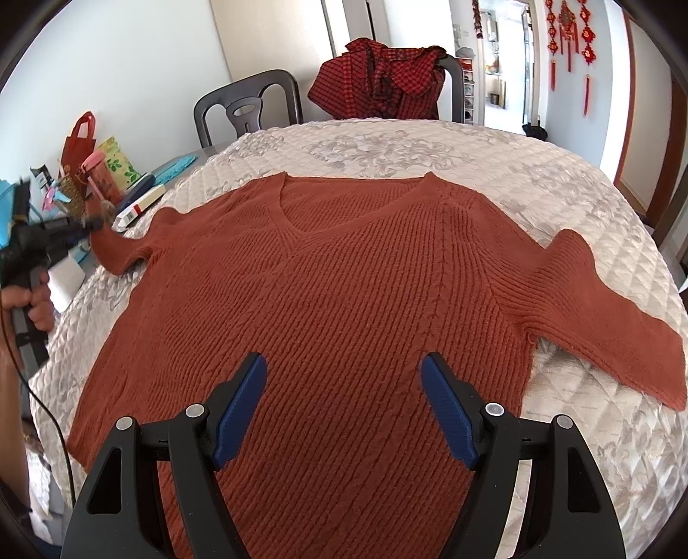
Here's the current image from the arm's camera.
the surface at column 284, row 268 distance from the surface at column 272, row 505 (inches): 6.1
estimated depth of the surface at column 272, row 505 (inches): 3.6
deeper object, the surface at column 284, row 268 vs the surface at column 241, row 109: surface at column 241, row 109
the surface at column 144, row 311 depth value (inches): 7.5
depth reading for the surface at column 155, row 105 (inches): 23.1
the surface at column 352, row 243 observed depth (inches): 7.8
the surface at column 426, row 102 z-depth (inches): 22.1
